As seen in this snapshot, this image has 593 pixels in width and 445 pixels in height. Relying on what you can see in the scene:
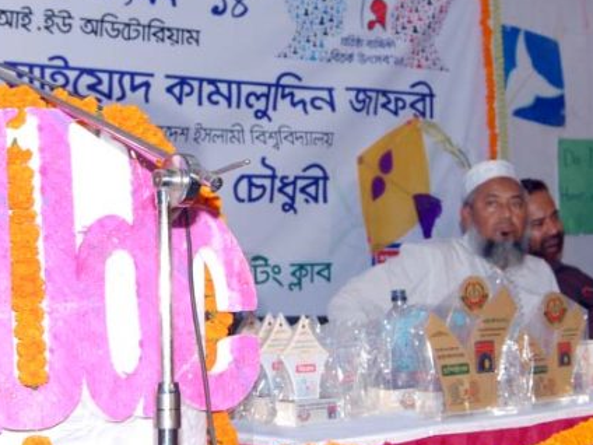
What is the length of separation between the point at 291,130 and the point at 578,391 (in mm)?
2413

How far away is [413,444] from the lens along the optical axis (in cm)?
278

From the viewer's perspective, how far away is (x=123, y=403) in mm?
2312

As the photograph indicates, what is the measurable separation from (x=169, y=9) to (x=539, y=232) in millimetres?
2032

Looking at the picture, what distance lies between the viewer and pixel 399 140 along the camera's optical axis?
5832 mm

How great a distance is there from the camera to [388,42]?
5.83 metres

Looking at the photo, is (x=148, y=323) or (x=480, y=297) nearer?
(x=148, y=323)

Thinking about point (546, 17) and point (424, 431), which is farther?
point (546, 17)

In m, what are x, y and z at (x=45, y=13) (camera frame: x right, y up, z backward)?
(-0.92, 0.77, -4.68)

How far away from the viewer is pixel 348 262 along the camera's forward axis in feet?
18.5

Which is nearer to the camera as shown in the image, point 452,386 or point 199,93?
point 452,386

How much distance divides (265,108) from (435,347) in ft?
8.29

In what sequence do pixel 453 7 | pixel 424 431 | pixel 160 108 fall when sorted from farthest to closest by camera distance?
pixel 453 7
pixel 160 108
pixel 424 431

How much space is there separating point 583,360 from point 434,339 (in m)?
0.61

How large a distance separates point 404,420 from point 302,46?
9.48 ft

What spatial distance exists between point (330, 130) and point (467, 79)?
93 cm

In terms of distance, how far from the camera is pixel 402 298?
3.25m

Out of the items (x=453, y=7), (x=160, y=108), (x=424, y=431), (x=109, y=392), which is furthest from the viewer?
(x=453, y=7)

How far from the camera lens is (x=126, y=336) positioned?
2.34 meters

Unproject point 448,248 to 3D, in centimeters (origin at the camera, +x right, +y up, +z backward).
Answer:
(60, -10, -512)

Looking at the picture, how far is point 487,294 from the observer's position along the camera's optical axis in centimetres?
317

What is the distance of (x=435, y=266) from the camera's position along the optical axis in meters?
5.02

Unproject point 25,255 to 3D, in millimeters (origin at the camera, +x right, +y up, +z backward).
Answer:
(-466, -57, -2195)
